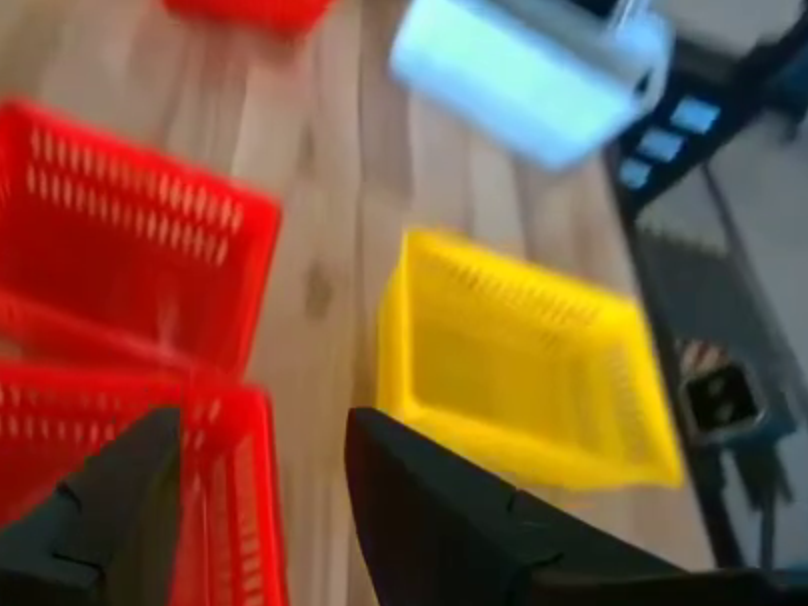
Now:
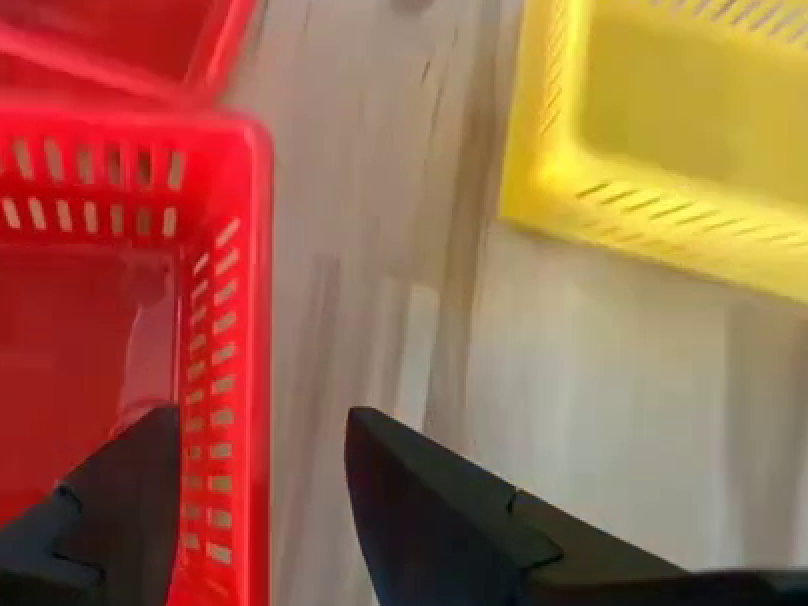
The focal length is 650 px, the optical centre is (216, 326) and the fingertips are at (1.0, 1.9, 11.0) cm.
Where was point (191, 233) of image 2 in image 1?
[220, 445]
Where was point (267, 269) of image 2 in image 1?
[273, 465]
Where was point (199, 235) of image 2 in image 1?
[226, 446]
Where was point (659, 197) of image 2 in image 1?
[459, 429]
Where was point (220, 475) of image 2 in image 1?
[251, 577]
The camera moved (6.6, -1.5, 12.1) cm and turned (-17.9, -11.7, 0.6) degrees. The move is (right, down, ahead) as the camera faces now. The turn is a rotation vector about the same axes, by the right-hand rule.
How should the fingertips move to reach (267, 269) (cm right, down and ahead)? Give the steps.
Same point in image 1: (273, 465)
Lens distortion: small
Without the rotation = (273, 465) rotated by (17.9, 11.7, -0.6) degrees = (410, 259)
Disparity in x = 410 - 267 = 143 px
Pixels from centre = 410 - 216 = 194 px
Depth = (focal length × move right - pixels from centre × move ahead) / disparity = (650 × 6.6 - 194 × 12.1) / 143 = (4290 - 2347.4) / 143 = 1942.6 / 143 = 13.6 cm
Right of the camera = (x - centre x) × depth / focal length = (267 - 216) × 13.6 / 650 = 1.1 cm
Down from the camera = (y - centre y) × depth / focal length = (269 - 326) × 13.6 / 650 = -1.2 cm
Offset = (right, down, depth) - fingertips = (1.1, -1.2, 13.6) - (1.0, 1.9, 11.0) = (0.1, -3.1, 2.6) cm
Is that point where the fingertips would close? no
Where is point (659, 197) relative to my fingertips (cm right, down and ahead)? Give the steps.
Same point in image 1: (459, 429)
Lens distortion: small, but the parallax is too slight for a reliable depth
Estimated depth ≈ 15.2 cm
Right of the camera ≈ 10.5 cm
Down from the camera ≈ -3.1 cm
Offset = (right, down, depth) - fingertips = (10.5, -3.1, 15.2) - (1.0, 1.9, 11.0) = (9.5, -5.0, 4.2) cm
Is that point where the fingertips would close? no
